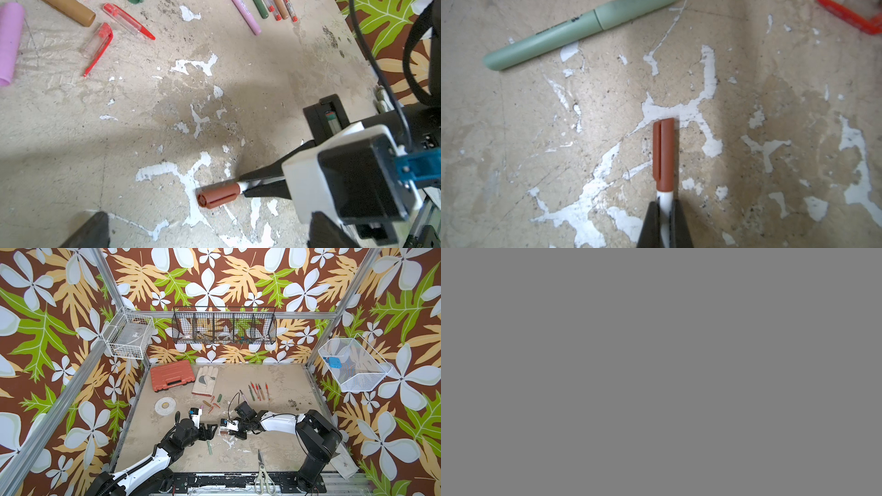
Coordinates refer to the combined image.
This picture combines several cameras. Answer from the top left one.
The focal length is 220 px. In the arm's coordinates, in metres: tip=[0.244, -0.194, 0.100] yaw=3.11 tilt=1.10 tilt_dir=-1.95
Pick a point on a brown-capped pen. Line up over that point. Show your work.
Brown-capped pen: at (220, 195)
Spot straight below the gripper: (141, 230)
Gap right in the picture ≈ 0.062 m
Gap up in the picture ≈ 0.025 m
Picture right, in the arm's axes = (cos(yaw), sin(yaw)) = (cos(3.11), sin(3.11)) = (-1.000, 0.032)
Picture up, in the arm's axes = (-sin(yaw), cos(yaw)) = (-0.032, -1.000)
Move = gap right * picture right + gap up * picture up = 0.062 * (-1.000, 0.032) + 0.025 * (-0.032, -1.000) = (-0.063, -0.023) m
Target = tip + move = (0.244, -0.194) + (-0.063, -0.023) = (0.181, -0.217) m
Length of the move = sqrt((-0.063)^2 + (-0.023)^2) = 0.067 m
Lined up already (within 0.02 m)? 0.067 >= 0.02, so no
